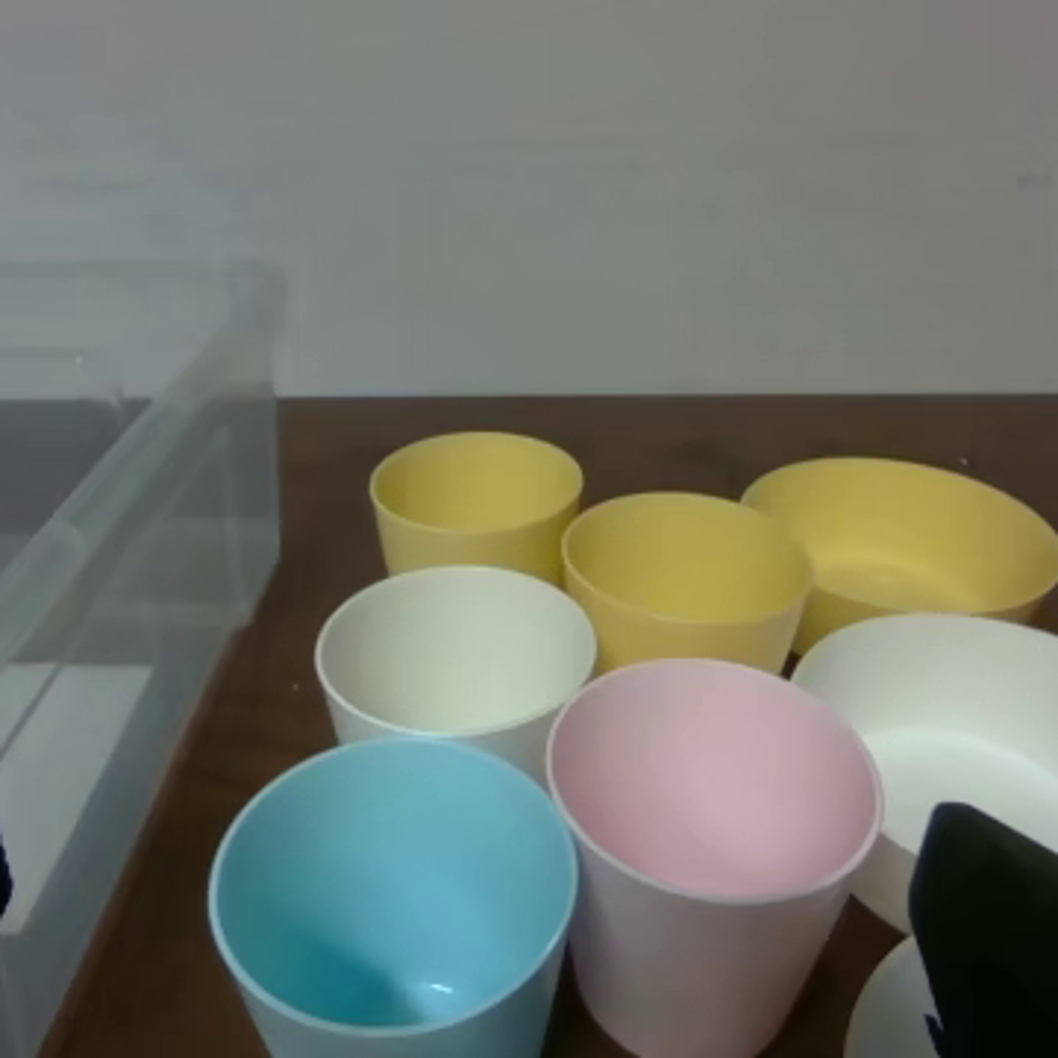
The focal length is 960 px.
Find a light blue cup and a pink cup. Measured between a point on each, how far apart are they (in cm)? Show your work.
Light blue cup: at (398, 853), depth ≈ 24.4 cm
Pink cup: at (718, 792), depth ≈ 26.0 cm
Offset in the image plane ≈ 8.8 cm
Depth offset = 26.0 - 24.4 = 1.6 cm
Total distance = √(offset in the image plane² + depth offset²) = √(8.8² + 1.6²) = 8.9 cm
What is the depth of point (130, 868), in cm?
30.4
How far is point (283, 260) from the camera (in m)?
0.586
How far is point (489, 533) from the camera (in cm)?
31.2
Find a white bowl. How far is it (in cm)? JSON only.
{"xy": [1012, 724], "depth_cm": 32.2}
